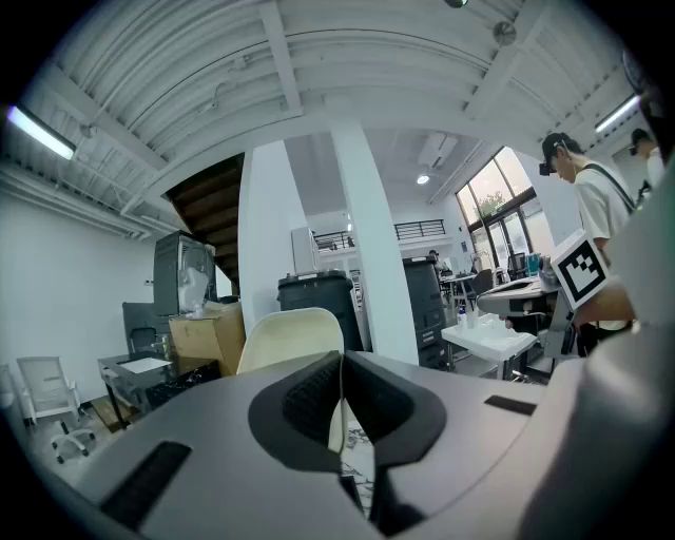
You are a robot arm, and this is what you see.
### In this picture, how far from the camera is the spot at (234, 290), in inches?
109.0 in

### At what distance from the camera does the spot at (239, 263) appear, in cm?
107.5 cm

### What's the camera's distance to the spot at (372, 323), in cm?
78.1 cm

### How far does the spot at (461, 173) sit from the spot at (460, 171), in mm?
134 mm

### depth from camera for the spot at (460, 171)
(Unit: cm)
419.8 cm

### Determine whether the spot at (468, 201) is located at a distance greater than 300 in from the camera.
no

